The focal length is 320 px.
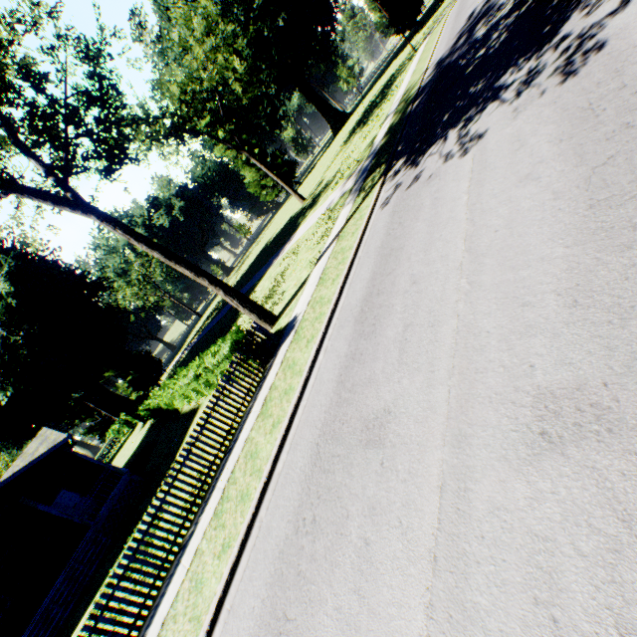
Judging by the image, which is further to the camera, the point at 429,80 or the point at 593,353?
the point at 429,80

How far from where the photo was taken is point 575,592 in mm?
2412

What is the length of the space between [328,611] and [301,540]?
47.6 inches

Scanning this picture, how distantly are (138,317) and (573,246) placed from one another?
290 ft

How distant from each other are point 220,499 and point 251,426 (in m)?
1.98

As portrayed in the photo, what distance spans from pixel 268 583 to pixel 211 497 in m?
4.21

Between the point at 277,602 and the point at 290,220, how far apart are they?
1471 inches

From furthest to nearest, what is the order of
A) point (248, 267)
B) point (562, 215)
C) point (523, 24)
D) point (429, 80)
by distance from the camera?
point (248, 267), point (429, 80), point (523, 24), point (562, 215)

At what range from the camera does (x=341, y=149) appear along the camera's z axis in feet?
125

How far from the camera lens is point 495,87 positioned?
9.89 metres

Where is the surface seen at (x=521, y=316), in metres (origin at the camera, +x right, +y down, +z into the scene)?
(2.70, -0.03, 4.24)

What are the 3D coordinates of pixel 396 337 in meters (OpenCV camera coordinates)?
(1.54, 0.38, 6.27)

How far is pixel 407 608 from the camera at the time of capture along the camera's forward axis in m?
3.29

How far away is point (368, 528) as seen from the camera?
4227mm

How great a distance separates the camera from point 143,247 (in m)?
12.8

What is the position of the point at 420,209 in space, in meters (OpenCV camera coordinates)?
(2.88, -3.08, 9.00)

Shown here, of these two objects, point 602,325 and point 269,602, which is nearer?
point 602,325

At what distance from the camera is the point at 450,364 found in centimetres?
475

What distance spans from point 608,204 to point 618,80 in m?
3.17

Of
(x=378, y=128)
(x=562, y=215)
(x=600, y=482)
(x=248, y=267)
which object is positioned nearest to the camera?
(x=600, y=482)

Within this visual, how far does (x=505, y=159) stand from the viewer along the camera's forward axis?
6.87 meters

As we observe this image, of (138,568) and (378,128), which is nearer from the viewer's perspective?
(138,568)

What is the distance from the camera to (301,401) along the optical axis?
802 cm
